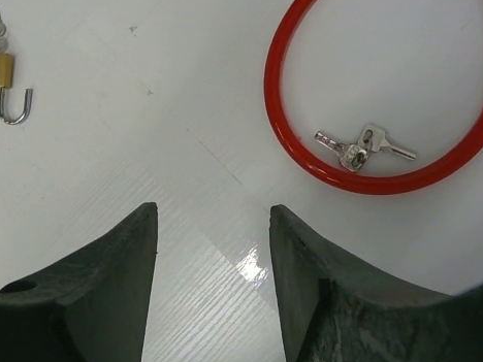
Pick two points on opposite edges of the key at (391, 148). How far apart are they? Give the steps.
Physical size ≈ 3.8 cm
Edges: (363, 131), (409, 160)
Size in the image = √((409 − 363)² + (160 − 131)²) = 54 px
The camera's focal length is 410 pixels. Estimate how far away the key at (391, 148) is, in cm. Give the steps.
Depth = focal length × physical size / size in the image = 410 × 3.8 / 54 = 28.9 cm
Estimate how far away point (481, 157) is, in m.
0.273
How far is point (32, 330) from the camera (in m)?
0.052
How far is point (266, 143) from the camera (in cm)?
30.9
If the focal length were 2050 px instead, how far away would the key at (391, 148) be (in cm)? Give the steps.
Depth = focal length × physical size / size in the image = 2050 × 3.8 / 54 = 144.3 cm
